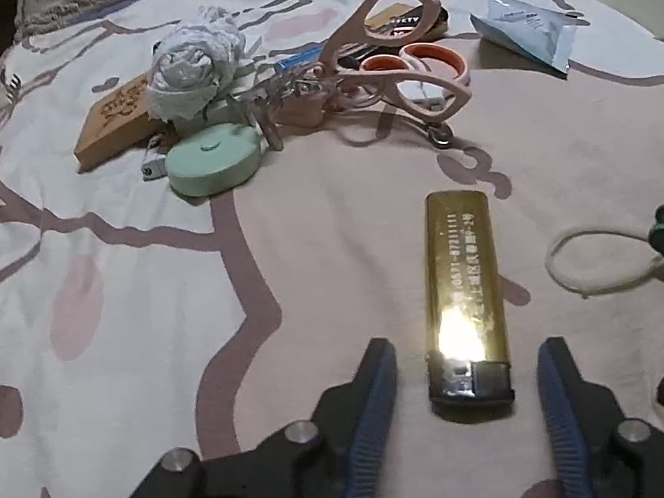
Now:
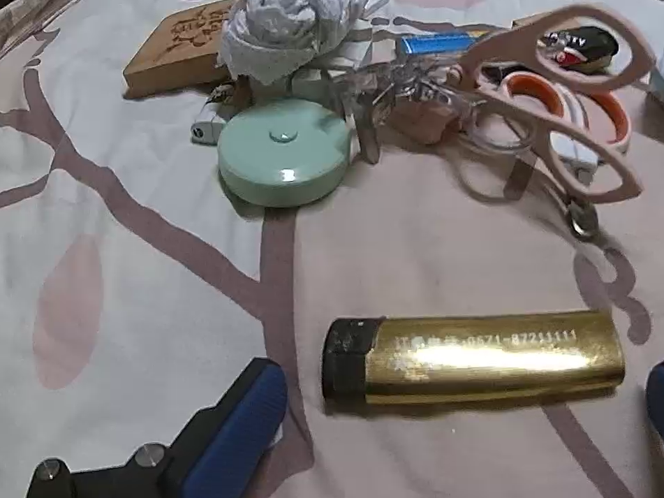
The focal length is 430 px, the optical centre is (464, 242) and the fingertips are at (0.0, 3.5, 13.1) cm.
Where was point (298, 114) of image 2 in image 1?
[217, 132]
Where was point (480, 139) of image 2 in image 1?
[351, 109]
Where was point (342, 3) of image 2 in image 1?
[226, 47]
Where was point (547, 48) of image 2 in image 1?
[381, 29]
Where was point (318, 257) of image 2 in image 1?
[254, 209]
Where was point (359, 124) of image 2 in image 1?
[262, 126]
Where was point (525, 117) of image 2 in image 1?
[373, 79]
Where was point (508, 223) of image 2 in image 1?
[383, 151]
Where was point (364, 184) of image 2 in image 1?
[276, 162]
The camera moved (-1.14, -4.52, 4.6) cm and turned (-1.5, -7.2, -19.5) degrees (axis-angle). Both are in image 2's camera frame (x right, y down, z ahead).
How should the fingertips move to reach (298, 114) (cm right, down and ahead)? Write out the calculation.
In image 1: (217, 132)
Lens distortion: too large to triangulate
Depth: about 14.5 cm
Right of the camera: about -6.1 cm
Down from the camera: about -4.7 cm
From the fingertips = (right, down, depth) - fingertips = (-6.1, -4.7, 14.5) - (0.0, 3.5, 13.1) = (-6.1, -8.2, 1.4) cm
Between the fingers? no
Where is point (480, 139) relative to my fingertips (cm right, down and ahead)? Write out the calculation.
In image 1: (351, 109)
Lens distortion: too large to triangulate
Depth: about 16.7 cm
Right of the camera = (x - centre x) * depth / focal length = (480 - 464) * 16.7 / 430 = 0.6 cm
Down from the camera = (y - centre y) * depth / focal length = (139 - 242) * 16.7 / 430 = -4.0 cm
From the fingertips = (right, down, depth) - fingertips = (0.6, -4.0, 16.7) - (0.0, 3.5, 13.1) = (0.6, -7.5, 3.6) cm
Between the fingers? no
